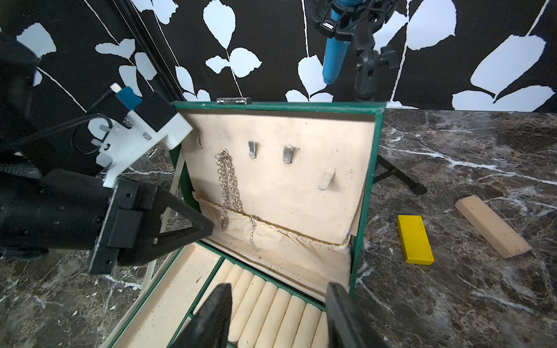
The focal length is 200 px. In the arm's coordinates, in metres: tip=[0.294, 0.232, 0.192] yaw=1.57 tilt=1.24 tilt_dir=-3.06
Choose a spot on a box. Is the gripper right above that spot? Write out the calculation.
Box: pixel (304, 196)
Spot straight below the gripper: (307, 334)
Gap right in the image ≈ 0.016 m
Gap up in the image ≈ 0.089 m
Image right, in the arm's axes = (cos(yaw), sin(yaw)) = (cos(1.57), sin(1.57)) = (0.001, 1.000)
Image up, in the arm's axes = (-sin(yaw), cos(yaw)) = (-1.000, 0.001)
Move = gap right · image right + gap up · image up = 0.016 · (0.001, 1.000) + 0.089 · (-1.000, 0.001) = (-0.089, 0.016) m
New position = tip + move = (0.294, 0.232) + (-0.089, 0.016) = (0.205, 0.248) m
Distance to move = √((-0.089)² + 0.016²) = 0.090 m
Lined up (within 0.02 m)? 0.090 ≥ 0.02, so no
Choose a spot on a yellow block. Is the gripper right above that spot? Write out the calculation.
Yellow block: pixel (416, 249)
Spot straight below the gripper: (307, 334)
Gap right in the image ≈ 0.142 m
Gap up in the image ≈ 0.083 m
Image right, in the arm's axes = (cos(yaw), sin(yaw)) = (cos(1.57), sin(1.57)) = (0.001, 1.000)
Image up, in the arm's axes = (-sin(yaw), cos(yaw)) = (-1.000, 0.001)
Move = gap right · image right + gap up · image up = 0.142 · (0.001, 1.000) + 0.083 · (-1.000, 0.001) = (-0.083, 0.142) m
New position = tip + move = (0.294, 0.232) + (-0.083, 0.142) = (0.211, 0.374) m
Distance to move = √((-0.083)² + 0.142²) = 0.164 m
Lined up (within 0.02 m)? 0.164 ≥ 0.02, so no
